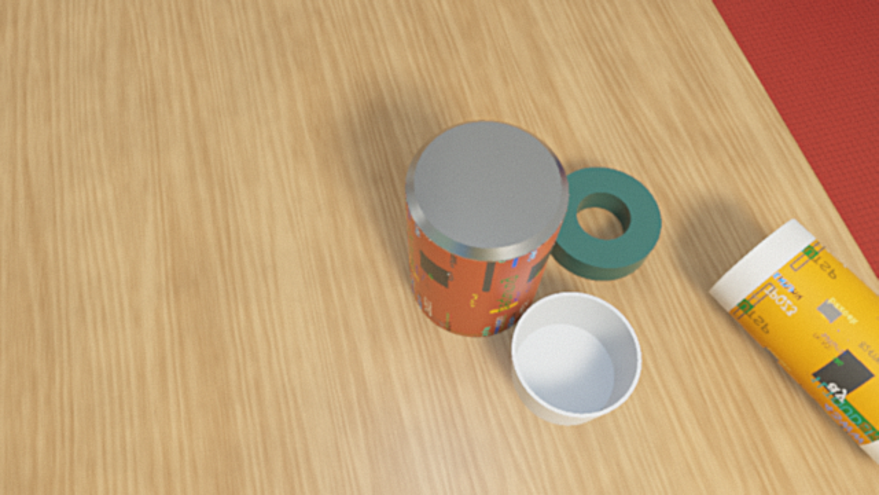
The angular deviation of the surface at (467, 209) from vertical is 90°.
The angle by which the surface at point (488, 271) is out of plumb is 0°.
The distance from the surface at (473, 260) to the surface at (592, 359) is 12.6 centimetres.
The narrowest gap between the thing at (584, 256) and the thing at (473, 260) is 1.2 centimetres.
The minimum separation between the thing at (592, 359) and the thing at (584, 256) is 2.9 centimetres.
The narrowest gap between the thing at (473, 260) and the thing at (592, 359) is 0.5 centimetres.
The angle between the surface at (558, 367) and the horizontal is 0°.
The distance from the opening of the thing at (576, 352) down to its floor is 3.6 centimetres.
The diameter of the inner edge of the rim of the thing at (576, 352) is 6.2 centimetres.
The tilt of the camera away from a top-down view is 26°.
